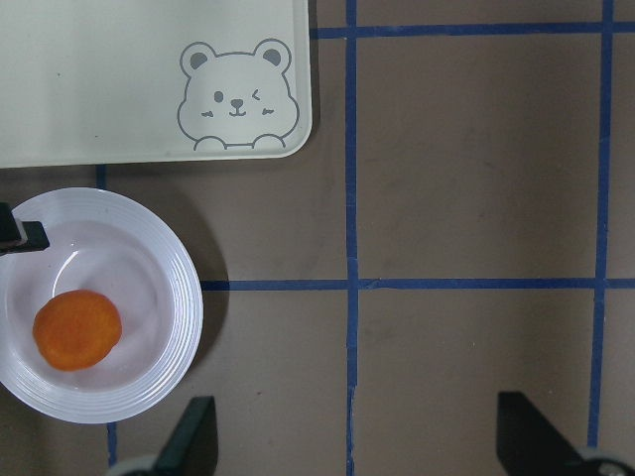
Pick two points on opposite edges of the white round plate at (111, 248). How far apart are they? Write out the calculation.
Actual span ≈ 22.2 cm
Edges: (101, 190), (101, 421)
Apparent span = 421 − 190 = 231 px
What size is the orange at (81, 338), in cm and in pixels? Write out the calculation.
Actual span ≈ 6.9 cm
Edges: (60, 295), (94, 363)
Apparent span = √((94 − 60)² + (363 − 295)²) = 76 px
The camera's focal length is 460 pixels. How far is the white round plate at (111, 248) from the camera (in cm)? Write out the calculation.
Depth = focal length × actual span / apparent span = 460 × 22.2 / 231 = 44.2 cm
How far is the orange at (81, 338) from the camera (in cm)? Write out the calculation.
Depth = focal length × actual span / apparent span = 460 × 6.9 / 76 = 41.8 cm
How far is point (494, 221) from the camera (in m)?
0.44
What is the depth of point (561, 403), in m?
0.45
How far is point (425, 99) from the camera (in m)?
0.43
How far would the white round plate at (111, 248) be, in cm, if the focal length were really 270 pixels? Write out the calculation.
Depth = focal length × actual span / apparent span = 270 × 22.2 / 231 = 25.9 cm
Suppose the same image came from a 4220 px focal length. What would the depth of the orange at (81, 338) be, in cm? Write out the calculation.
Depth = focal length × actual span / apparent span = 4220 × 6.9 / 76 = 383.1 cm
